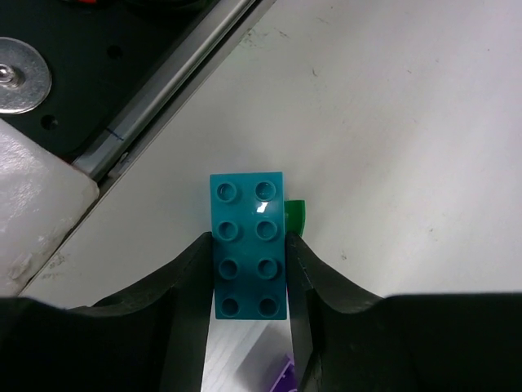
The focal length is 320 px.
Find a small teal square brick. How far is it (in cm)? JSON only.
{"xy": [247, 200], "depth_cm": 13.9}
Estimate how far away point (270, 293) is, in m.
0.14
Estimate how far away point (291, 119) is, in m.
0.17
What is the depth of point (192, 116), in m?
0.15
